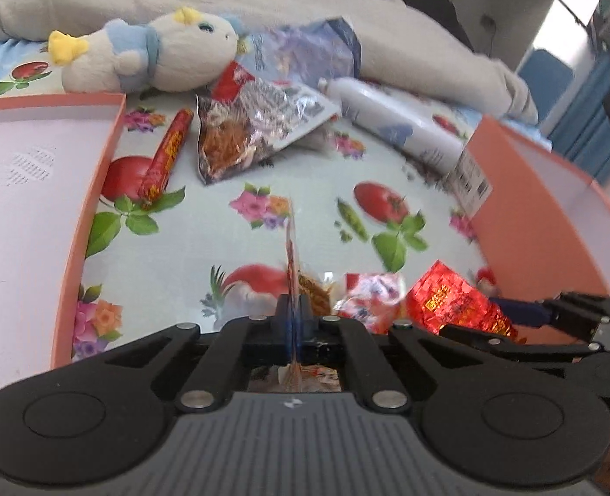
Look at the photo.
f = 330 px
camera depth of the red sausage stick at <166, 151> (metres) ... 0.274
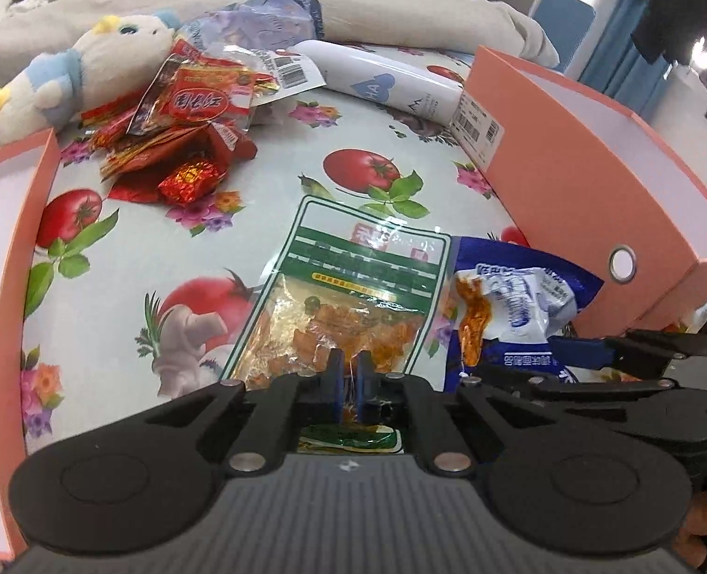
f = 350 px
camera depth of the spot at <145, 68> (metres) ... 0.258
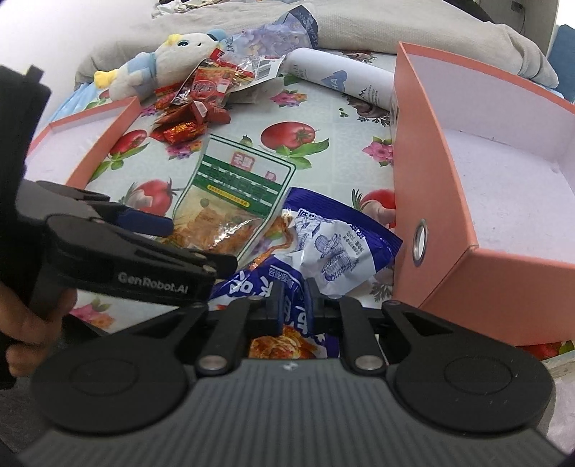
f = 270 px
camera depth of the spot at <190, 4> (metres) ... 1.280
